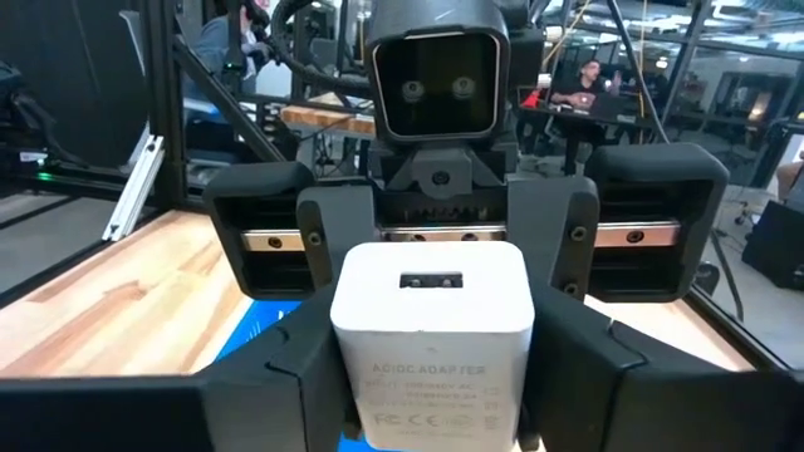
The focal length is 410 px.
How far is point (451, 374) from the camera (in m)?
0.08
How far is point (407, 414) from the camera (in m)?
0.09
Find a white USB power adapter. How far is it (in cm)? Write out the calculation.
Pixel: (431, 314)
Endpoints: (341, 346), (529, 346)
Size in pixels = 529 - 341 = 188 px
Real size ≈ 3.4 cm
Depth = focal length · real size / size in pixels = 410 · 3.4 / 188 = 7.4 cm
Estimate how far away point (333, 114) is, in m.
1.55
